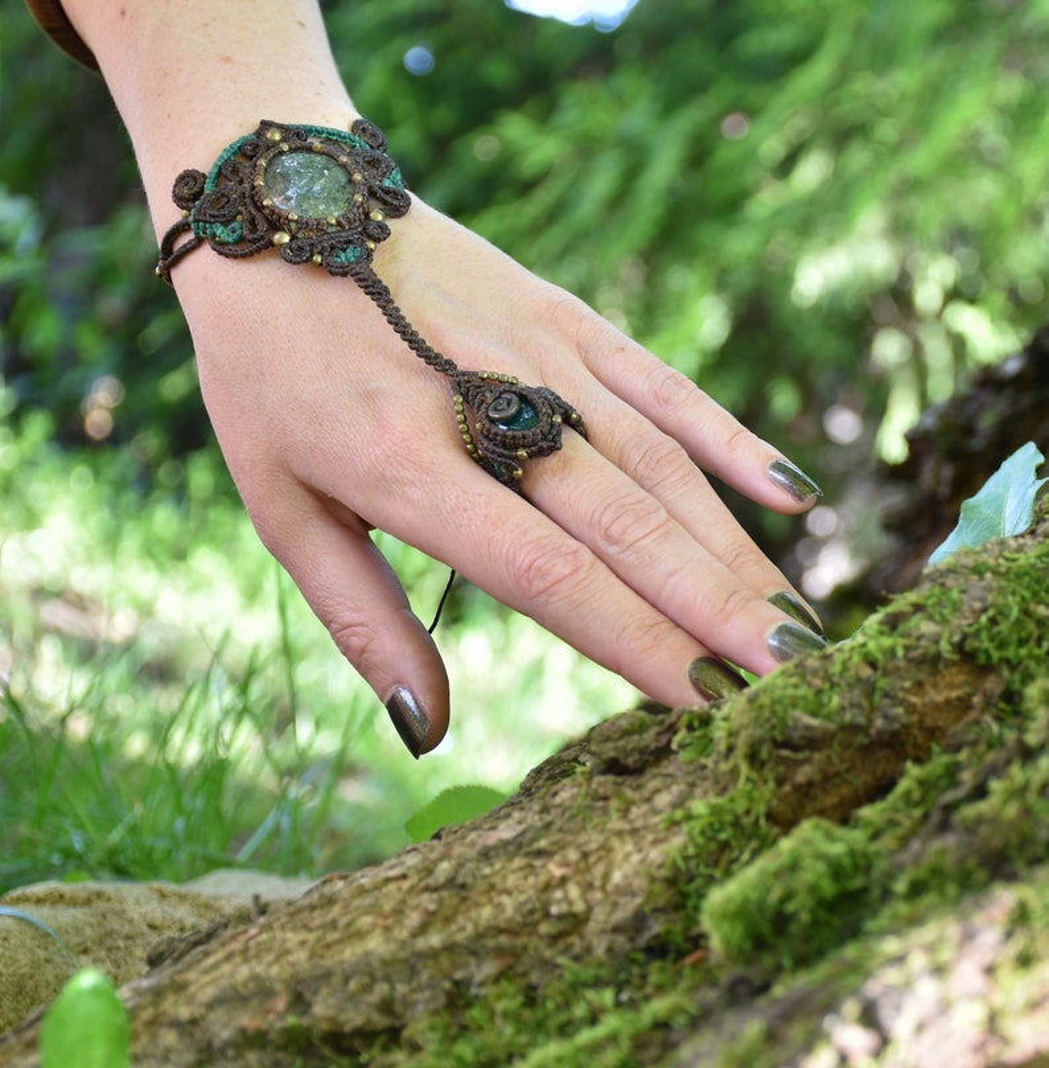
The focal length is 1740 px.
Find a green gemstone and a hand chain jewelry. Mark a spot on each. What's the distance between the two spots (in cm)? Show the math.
Green gemstone: pixel (308, 184), depth ~ 42.6 cm
Hand chain jewelry: pixel (344, 238), depth ~ 41.6 cm
Gap in the image plane ~ 1.8 cm
Depth gap = 42.6 - 41.6 = 1.0 cm
Total distance = sqrt(gap in the image plane**2 + depth gap**2) = sqrt(1.8**2 + 1.0**2) = 2.1 cm
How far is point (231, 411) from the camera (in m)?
0.411
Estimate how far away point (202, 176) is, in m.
0.428
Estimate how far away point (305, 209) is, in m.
0.421
